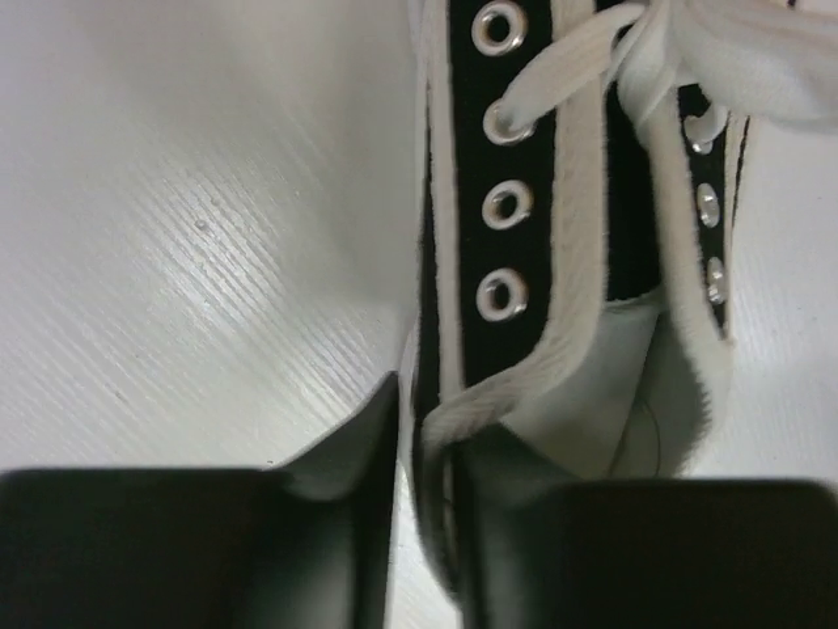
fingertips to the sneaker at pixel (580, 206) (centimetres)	7.1
